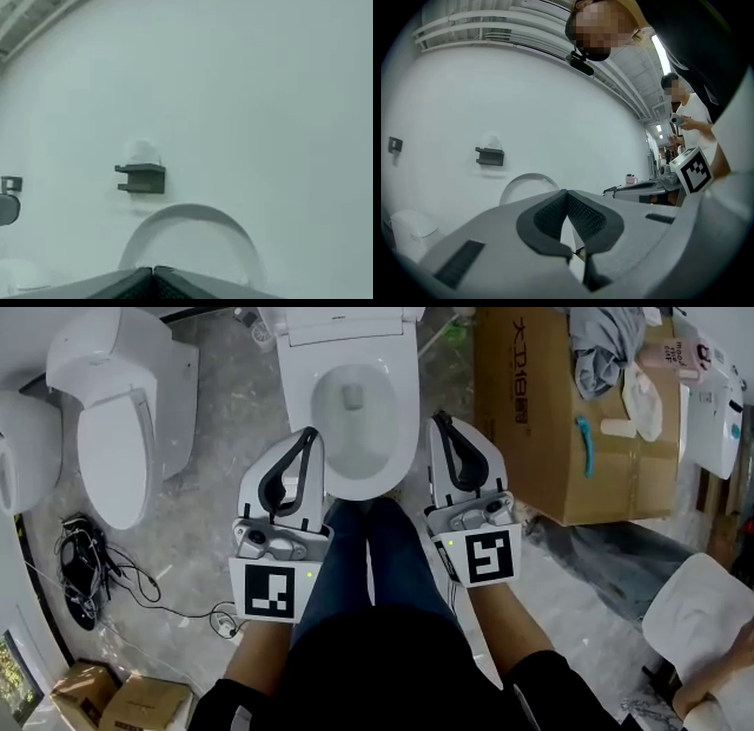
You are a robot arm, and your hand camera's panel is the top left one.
Q1. Kindly provide the distance between the spot at (255, 216) and the lid at (191, 225). [cm] Leave out the unit.
A1. 23.0

Q2. Is the lid at (191, 225) out past 87 centimeters from the camera? (yes/no)
A2. No.

Q3. How much distance separates the camera from the spot at (259, 191)? [cm] Leave out the unit.
A3. 61.4

Q4. What's the depth to the spot at (50, 74)? [cm] Leave out the unit.
A4. 133.0

Q5. For this image, determine the depth of the spot at (51, 239). [cm] Leave out the unit.
A5. 90.8

Q6. For this image, determine the depth of the spot at (144, 184). [cm] Leave out the unit.
A6. 72.2

